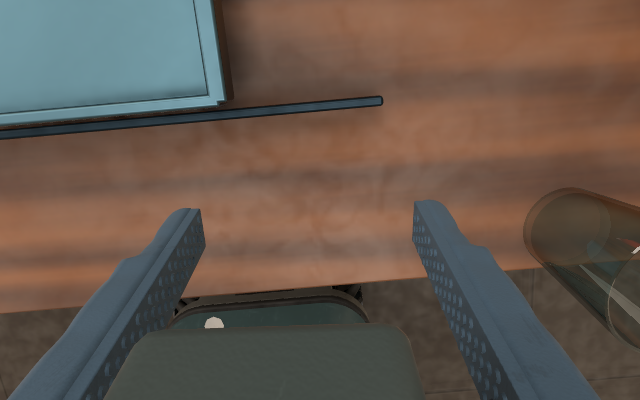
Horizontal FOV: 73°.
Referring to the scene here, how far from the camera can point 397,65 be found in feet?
0.86

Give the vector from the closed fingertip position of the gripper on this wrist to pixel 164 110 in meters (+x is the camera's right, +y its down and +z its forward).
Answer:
(-0.075, -0.055, 0.053)

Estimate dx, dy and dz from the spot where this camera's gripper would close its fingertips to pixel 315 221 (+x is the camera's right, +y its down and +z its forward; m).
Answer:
(0.002, 0.005, 0.121)

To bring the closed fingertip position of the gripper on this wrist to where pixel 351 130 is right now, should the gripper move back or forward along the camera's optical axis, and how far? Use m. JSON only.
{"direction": "forward", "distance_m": 0.105}

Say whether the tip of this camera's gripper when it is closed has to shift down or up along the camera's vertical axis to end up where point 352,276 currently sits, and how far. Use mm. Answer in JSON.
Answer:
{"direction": "down", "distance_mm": 44}

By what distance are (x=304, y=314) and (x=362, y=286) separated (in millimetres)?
265

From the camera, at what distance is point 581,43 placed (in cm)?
26.1

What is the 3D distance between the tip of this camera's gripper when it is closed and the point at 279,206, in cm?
12.0

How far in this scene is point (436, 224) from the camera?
5.69 inches

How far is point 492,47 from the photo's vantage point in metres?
0.26

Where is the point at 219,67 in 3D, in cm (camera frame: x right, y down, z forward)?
(-5.0, -6.6, 21.6)

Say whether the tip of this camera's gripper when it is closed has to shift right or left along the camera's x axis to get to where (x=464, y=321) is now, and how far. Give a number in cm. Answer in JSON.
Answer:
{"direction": "right", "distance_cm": 4.0}

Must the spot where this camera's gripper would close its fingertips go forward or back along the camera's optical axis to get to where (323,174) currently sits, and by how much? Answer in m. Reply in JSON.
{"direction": "forward", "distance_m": 0.112}

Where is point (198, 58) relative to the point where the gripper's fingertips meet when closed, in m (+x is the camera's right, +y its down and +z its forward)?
(-0.060, -0.084, 0.061)

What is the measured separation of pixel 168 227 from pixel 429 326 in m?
1.16

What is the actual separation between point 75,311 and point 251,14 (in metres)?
1.18

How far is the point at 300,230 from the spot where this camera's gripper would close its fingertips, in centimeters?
12.4

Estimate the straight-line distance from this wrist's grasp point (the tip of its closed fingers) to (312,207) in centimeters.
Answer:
11.9

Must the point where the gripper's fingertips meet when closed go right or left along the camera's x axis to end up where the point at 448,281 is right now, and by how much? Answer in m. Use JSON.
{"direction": "right", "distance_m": 0.040}

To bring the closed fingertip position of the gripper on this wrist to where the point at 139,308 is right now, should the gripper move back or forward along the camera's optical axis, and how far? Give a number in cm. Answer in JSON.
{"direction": "back", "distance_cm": 5.9}
